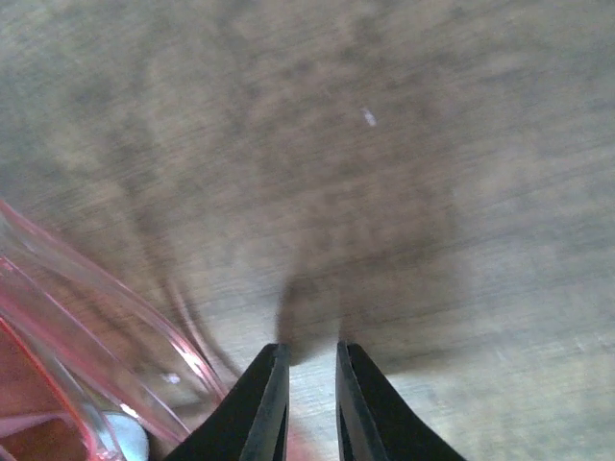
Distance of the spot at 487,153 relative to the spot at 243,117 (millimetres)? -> 52 mm
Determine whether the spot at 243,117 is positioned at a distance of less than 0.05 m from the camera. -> No.
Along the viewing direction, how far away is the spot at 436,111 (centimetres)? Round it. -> Estimated at 8 cm.
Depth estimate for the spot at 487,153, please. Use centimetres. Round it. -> Roughly 8 cm from the viewpoint.
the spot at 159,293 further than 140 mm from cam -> No.
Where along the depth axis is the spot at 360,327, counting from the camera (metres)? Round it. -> About 0.09 m.
